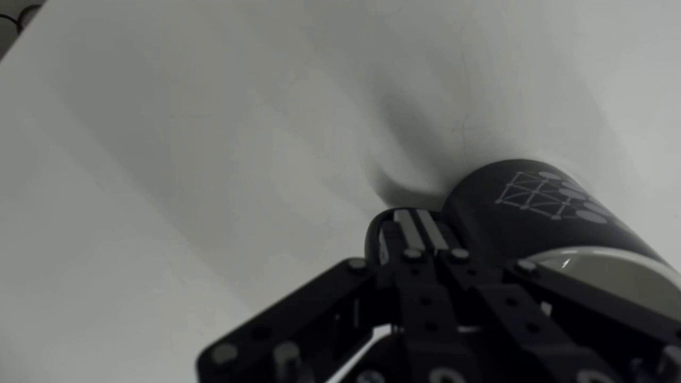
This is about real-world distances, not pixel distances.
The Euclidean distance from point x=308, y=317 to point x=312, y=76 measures 6 inches.
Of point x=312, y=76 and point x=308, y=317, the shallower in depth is point x=308, y=317.
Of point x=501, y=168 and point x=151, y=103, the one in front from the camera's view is point x=501, y=168.
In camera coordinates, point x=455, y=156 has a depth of 9 inches.
